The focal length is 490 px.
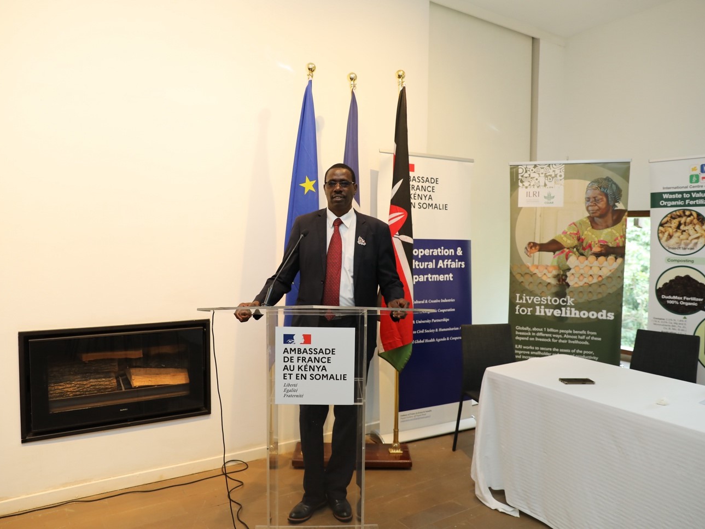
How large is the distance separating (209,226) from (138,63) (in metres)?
1.05

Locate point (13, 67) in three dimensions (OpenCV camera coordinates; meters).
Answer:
(-1.80, -1.05, 2.57)

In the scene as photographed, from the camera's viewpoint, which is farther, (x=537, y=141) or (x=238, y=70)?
(x=537, y=141)

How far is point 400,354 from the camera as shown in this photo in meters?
3.40

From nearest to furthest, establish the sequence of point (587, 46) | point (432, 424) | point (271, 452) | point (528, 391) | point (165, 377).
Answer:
point (271, 452)
point (528, 391)
point (165, 377)
point (432, 424)
point (587, 46)

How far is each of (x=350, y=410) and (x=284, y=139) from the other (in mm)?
2048

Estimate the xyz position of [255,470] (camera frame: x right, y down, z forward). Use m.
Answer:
(-0.63, 1.34, 3.18)

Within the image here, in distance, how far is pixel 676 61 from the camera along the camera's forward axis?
4269 mm

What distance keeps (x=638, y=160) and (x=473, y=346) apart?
252 cm

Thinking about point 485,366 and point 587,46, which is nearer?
point 485,366

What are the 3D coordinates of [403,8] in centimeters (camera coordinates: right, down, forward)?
(40, -203, 390)

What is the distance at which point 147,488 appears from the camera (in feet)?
9.52

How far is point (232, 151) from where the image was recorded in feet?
10.6

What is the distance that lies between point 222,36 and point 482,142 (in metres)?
2.62

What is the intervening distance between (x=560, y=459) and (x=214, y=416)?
207 centimetres

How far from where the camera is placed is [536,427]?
2.50 meters

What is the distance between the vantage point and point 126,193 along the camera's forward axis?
9.53 ft

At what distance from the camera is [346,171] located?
8.58 ft

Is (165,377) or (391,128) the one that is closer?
(165,377)

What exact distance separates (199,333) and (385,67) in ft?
7.99

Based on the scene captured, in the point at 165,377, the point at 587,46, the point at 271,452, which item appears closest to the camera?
the point at 271,452

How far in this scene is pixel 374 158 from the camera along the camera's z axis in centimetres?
379

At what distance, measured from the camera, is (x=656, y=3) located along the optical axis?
4.32 meters
